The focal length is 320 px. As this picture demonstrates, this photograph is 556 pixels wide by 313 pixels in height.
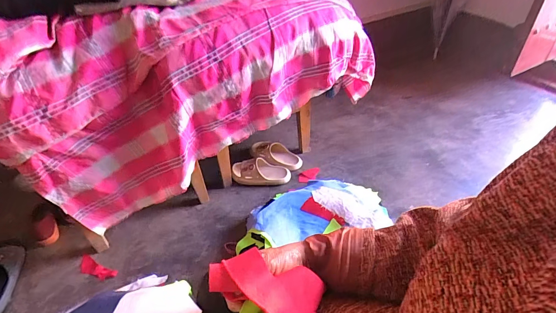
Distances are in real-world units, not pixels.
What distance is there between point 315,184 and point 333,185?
63 mm

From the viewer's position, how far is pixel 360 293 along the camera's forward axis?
41.3cm

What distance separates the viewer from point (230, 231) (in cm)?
104.3

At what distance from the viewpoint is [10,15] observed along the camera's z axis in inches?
27.77

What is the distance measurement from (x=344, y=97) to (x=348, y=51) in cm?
51.0

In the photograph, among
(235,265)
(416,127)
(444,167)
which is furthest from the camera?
(416,127)

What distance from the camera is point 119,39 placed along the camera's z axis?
2.405 ft

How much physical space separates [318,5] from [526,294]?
2.772 ft

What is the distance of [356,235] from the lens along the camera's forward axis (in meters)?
0.432

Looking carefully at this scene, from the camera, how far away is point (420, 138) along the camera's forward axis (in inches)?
51.75

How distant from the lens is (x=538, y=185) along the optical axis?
9.26 inches

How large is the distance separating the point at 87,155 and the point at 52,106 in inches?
5.63

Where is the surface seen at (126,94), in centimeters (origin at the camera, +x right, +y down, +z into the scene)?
(-36.3, -14.9, 76.9)

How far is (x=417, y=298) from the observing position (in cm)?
26.1

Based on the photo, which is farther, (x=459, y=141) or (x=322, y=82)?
(x=459, y=141)

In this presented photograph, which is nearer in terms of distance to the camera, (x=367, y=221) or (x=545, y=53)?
(x=367, y=221)

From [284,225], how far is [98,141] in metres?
0.539

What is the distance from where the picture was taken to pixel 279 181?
117.0cm

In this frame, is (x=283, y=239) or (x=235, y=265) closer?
(x=235, y=265)

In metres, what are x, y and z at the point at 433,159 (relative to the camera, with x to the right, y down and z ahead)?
(0.599, 0.010, 1.232)

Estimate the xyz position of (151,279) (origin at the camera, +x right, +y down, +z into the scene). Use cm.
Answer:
(-35.8, 34.9, 91.0)

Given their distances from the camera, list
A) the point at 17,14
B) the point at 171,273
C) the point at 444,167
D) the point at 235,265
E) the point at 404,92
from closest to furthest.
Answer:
the point at 235,265
the point at 17,14
the point at 171,273
the point at 444,167
the point at 404,92

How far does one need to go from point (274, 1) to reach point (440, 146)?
2.849ft
